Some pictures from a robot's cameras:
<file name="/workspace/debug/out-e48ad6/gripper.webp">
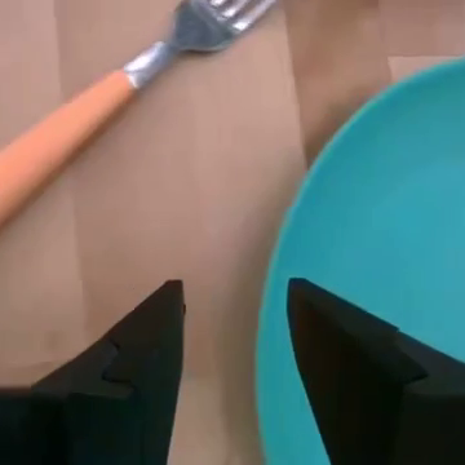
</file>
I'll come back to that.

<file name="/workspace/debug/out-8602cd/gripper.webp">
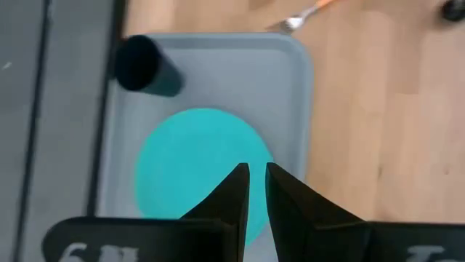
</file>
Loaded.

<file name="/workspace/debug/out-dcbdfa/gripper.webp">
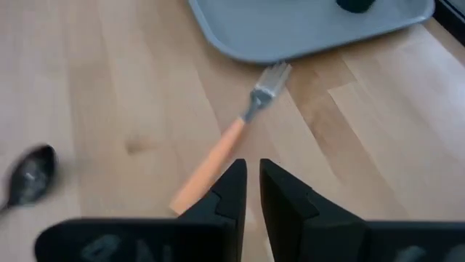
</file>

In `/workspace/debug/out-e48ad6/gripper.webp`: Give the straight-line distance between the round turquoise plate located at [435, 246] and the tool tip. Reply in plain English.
Distance from the fingertips to the round turquoise plate located at [435, 246]: 118 millimetres.
